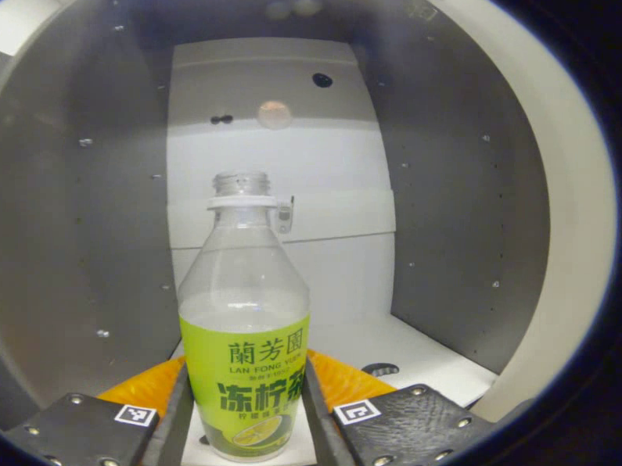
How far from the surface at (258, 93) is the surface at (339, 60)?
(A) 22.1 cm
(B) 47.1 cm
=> A
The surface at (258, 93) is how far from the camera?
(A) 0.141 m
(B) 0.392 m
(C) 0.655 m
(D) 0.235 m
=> B
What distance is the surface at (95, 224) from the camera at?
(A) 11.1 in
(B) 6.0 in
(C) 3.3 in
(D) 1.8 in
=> B
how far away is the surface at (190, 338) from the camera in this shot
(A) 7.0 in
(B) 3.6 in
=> B
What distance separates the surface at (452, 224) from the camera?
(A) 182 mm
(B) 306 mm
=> B
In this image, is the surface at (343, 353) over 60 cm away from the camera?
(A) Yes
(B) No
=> B
